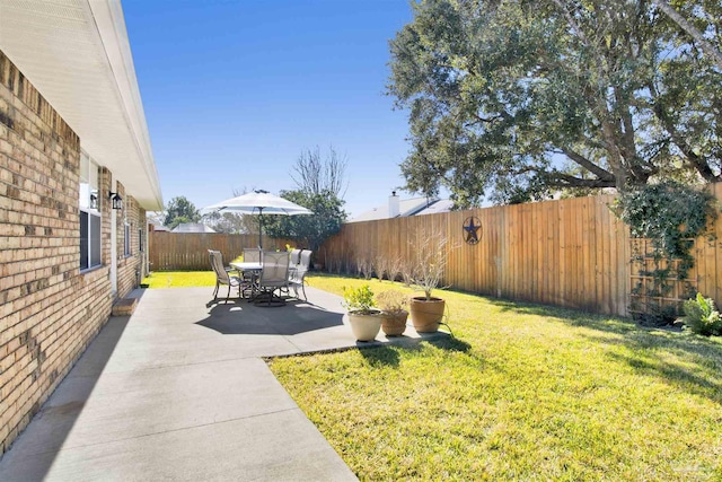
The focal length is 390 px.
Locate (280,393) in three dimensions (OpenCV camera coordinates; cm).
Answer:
(-67, 127, 326)

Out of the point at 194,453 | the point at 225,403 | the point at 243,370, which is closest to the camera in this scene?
the point at 194,453

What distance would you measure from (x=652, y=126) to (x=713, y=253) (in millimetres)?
5468

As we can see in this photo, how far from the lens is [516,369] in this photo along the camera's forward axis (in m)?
3.89

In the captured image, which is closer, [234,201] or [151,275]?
[234,201]

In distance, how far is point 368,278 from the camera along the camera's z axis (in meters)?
13.5

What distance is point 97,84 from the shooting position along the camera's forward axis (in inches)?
117

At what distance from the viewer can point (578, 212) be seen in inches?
288

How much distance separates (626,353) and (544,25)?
7.08m

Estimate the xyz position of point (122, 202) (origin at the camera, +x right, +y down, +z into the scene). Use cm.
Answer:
(-494, -79, 808)

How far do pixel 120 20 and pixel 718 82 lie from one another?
10.1m

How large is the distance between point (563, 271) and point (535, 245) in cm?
82

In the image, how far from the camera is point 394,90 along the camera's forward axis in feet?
40.8

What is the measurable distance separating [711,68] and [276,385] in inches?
413

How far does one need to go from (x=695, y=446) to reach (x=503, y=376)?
1.43 metres

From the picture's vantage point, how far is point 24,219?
8.91ft

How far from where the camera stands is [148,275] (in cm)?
1485

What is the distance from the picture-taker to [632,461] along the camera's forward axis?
7.64 ft

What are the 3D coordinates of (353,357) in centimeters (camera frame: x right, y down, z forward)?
(-8, 126, 425)

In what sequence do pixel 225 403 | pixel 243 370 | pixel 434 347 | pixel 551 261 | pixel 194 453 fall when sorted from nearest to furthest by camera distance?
pixel 194 453 < pixel 225 403 < pixel 243 370 < pixel 434 347 < pixel 551 261

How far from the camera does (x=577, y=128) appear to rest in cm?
775

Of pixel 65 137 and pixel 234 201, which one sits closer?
pixel 65 137

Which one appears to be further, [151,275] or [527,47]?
[151,275]
